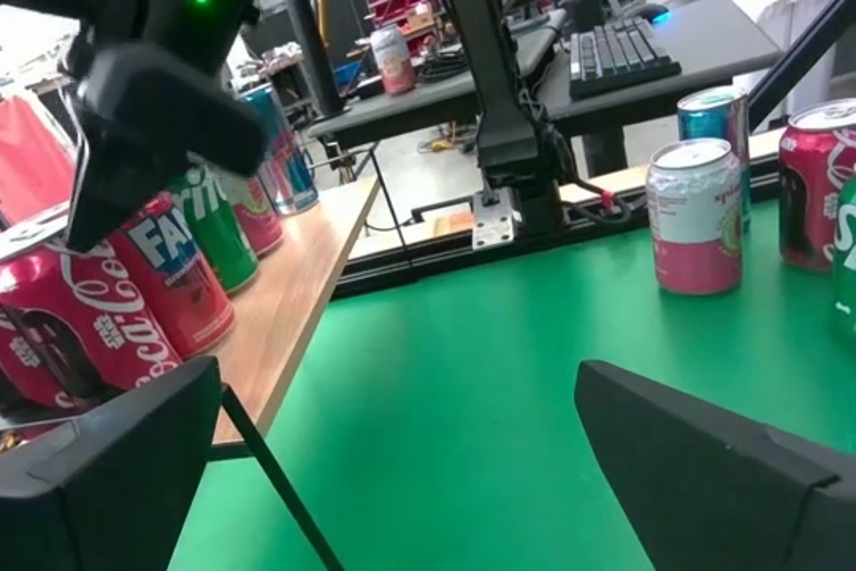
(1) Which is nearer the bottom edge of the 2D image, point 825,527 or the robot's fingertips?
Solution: point 825,527
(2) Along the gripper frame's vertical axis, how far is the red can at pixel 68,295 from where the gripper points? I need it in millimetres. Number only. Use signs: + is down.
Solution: 38
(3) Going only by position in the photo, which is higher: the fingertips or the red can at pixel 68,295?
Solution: the red can at pixel 68,295
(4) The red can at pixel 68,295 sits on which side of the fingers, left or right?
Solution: left
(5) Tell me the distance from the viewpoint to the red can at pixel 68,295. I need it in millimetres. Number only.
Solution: 265
